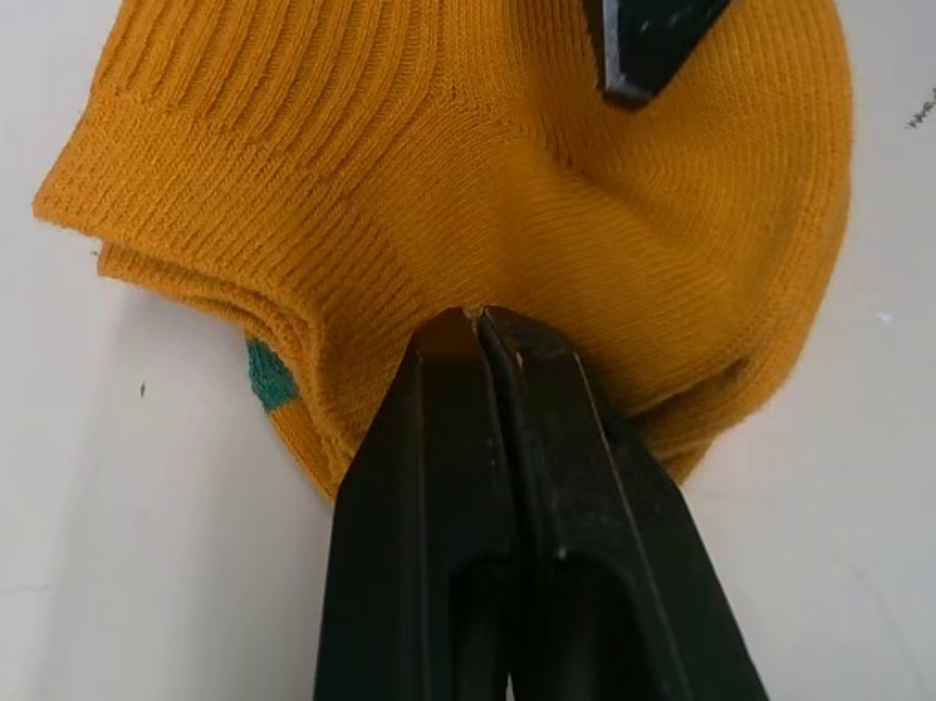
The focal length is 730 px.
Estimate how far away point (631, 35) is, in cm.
6.6
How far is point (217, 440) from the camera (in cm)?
10.5
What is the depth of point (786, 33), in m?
0.084
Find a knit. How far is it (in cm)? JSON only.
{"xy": [348, 134], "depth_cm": 9.6}
